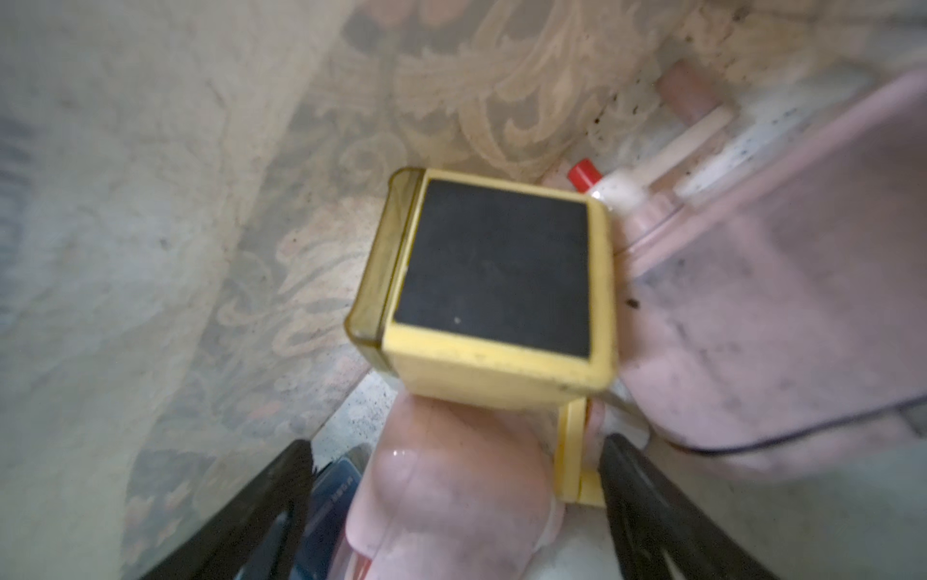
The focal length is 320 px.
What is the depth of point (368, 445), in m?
0.198
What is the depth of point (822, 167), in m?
0.063
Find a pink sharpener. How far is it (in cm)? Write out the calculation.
Location: (451, 482)
Opposite edges: (362, 478), (545, 525)
Size in the image = sqrt((545 - 362)**2 + (525 - 478)**2) = 189 px
True size ~ 6.8 cm
Distance from the camera = focal length * true size / size in the image = 320 * 6.8 / 189 = 11.5 cm
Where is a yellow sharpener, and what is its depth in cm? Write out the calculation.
Location: (491, 281)
Opposite edges: (364, 271), (616, 315)
Size in the image = sqrt((616 - 364)**2 + (315 - 271)**2) = 256 px
True size ~ 5.4 cm
Distance from the camera = focal length * true size / size in the image = 320 * 5.4 / 256 = 6.8 cm
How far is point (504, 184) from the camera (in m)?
0.079
